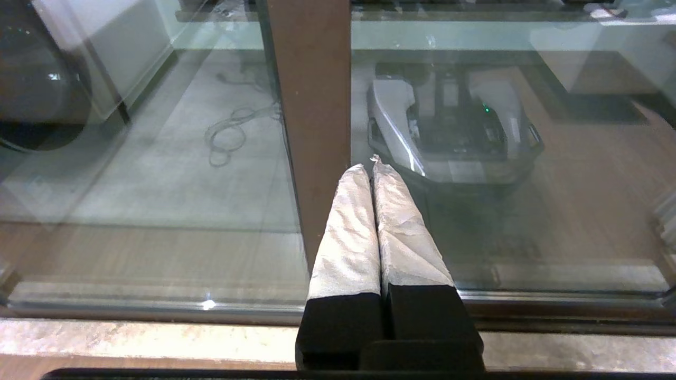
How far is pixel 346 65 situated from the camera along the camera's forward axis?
0.787ft

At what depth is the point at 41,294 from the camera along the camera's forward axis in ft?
1.987
